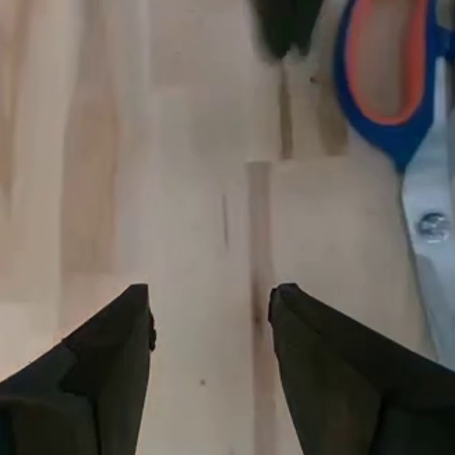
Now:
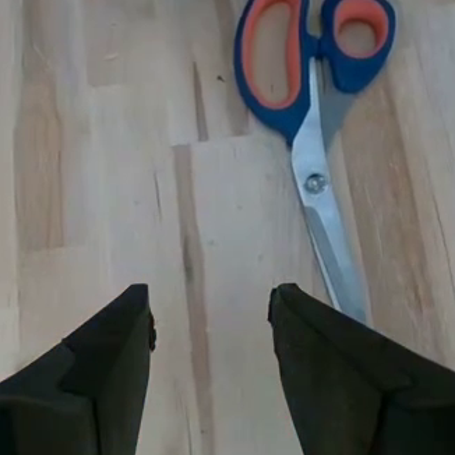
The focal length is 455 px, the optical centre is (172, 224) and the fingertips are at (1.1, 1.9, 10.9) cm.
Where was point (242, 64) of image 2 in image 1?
[343, 66]
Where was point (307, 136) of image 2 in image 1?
[426, 162]
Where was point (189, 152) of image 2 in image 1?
[267, 173]
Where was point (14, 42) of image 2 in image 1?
[72, 34]
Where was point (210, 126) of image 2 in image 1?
[296, 141]
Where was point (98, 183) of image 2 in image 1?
[155, 202]
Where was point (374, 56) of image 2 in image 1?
out of view
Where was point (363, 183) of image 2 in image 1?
out of view
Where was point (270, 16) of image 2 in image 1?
[385, 1]
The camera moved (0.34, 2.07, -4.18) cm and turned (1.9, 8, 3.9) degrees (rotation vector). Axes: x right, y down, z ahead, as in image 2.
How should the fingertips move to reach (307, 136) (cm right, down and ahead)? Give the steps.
Match in image 1: (426, 162)
Lens distortion: small
Without the rotation = (426, 162) rotated by (-1.9, -8, -3.9) degrees = (344, 167)
Disparity in x = 344 - 307 = 37 px
Pixels from centre = 344 - 172 = 172 px
Depth = (focal length * move right - pixels from centre * move ahead) / disparity = (455 * 0.34 - 172 * (-4.18)) / 37 = (154.7 - (-718.96)) / 37 = 873.66 / 37 = 23.6 cm
Right of the camera = (x - centre x) * depth / focal length = (307 - 172) * 23.6 / 455 = 7.0 cm
Down from the camera = (y - centre y) * depth / focal length = (136 - 224) * 23.6 / 455 = -4.6 cm
From the fingertips = (right, down, depth) - fingertips = (7.0, -4.6, 23.6) - (1.1, 1.9, 10.9) = (5.9, -6.5, 12.7) cm
If I closed now, would that point be between the fingertips? no
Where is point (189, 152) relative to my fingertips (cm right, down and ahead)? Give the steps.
Match in image 1: (267, 173)
Lens distortion: small
Without the rotation = (267, 173) rotated by (-1.9, -8, -3.9) degrees = (199, 185)
Disparity in y = 185 - 152 = 33 px
Pixels from centre = 185 - 224 = -39 px
Depth = (focal length * move down - pixels from centre * move ahead) / disparity = (455 * 2.07 - (-39) * (-4.18)) / 33 = (941.85 - 163.02) / 33 = 778.83 / 33 = 23.6 cm
Right of the camera = (x - centre x) * depth / focal length = (189 - 172) * 23.6 / 455 = 0.9 cm
Down from the camera = (y - centre y) * depth / focal length = (152 - 224) * 23.6 / 455 = -3.7 cm
From the fingertips = (right, down, depth) - fingertips = (0.9, -3.7, 23.6) - (1.1, 1.9, 10.9) = (-0.2, -5.6, 12.7) cm
If I closed now, would that point be between the fingertips? no
